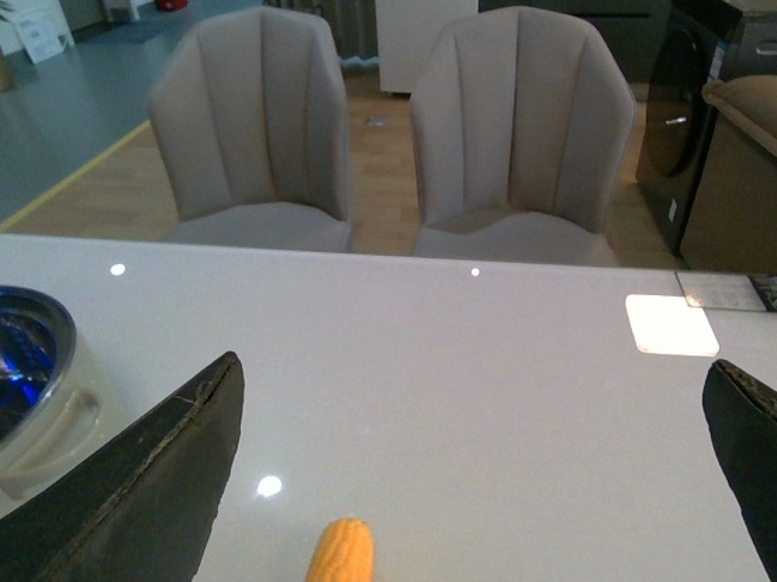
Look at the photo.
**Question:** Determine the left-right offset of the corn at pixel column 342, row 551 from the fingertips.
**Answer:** 6.5 centimetres left

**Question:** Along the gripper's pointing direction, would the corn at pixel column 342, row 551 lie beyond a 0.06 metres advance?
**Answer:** yes

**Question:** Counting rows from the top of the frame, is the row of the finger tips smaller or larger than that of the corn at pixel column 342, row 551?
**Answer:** smaller

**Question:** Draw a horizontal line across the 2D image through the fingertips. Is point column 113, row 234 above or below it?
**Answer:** above

